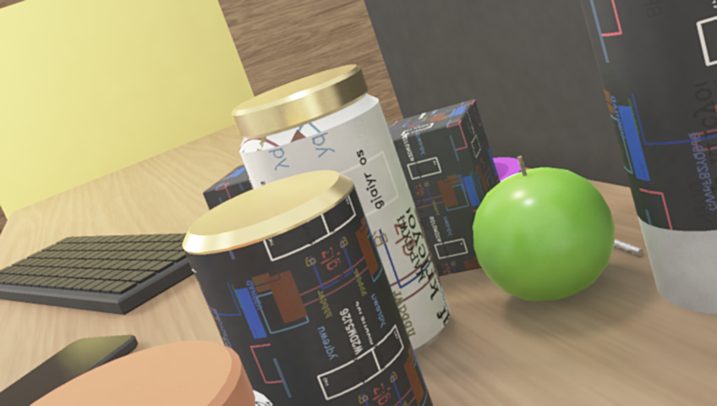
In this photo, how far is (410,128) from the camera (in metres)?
0.50

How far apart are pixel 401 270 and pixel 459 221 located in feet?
0.32

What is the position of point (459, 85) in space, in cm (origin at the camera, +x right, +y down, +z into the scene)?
(18.0, -21.0, 145.2)

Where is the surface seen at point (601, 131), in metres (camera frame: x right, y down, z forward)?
(0.329, -0.097, 1.102)

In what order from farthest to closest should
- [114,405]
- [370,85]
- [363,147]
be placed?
[370,85] > [363,147] > [114,405]

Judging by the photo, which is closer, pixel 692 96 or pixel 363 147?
pixel 692 96

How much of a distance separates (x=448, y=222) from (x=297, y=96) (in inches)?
6.05

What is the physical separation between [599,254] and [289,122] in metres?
0.16

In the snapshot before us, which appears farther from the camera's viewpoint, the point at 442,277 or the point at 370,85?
the point at 370,85

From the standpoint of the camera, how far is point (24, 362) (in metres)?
0.63

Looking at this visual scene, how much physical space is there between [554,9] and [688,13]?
0.81m

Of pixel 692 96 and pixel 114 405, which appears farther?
pixel 692 96

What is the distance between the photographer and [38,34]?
150.1 cm

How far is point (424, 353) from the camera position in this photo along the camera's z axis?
0.41 m

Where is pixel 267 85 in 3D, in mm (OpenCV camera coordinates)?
(-394, -508, 3534)

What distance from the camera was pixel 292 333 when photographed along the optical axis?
0.904 ft

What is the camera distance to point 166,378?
0.749ft

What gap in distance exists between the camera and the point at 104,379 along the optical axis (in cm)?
24.4

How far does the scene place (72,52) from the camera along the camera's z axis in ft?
5.00

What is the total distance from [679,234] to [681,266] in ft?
0.05

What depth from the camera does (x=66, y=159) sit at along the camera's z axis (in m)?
1.55

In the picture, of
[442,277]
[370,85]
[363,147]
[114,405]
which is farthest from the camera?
[370,85]

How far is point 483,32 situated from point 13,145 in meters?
0.88
